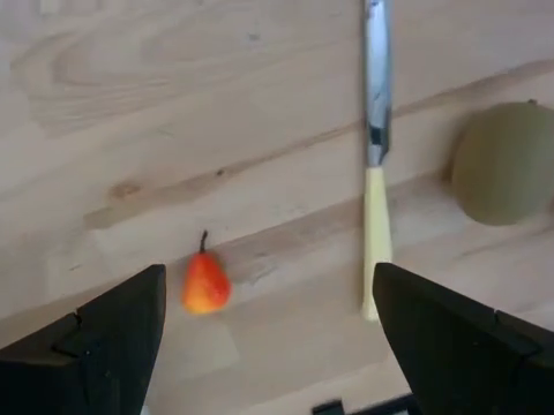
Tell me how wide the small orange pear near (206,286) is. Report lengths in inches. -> About 1.0in
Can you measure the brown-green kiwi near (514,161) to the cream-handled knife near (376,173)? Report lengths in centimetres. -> About 7.0cm
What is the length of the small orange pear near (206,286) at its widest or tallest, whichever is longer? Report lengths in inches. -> About 2.0in
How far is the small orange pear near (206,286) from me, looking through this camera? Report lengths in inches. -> About 8.9in
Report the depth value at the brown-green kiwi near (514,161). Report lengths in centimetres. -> About 20.0cm
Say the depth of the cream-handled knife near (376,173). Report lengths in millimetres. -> About 229mm
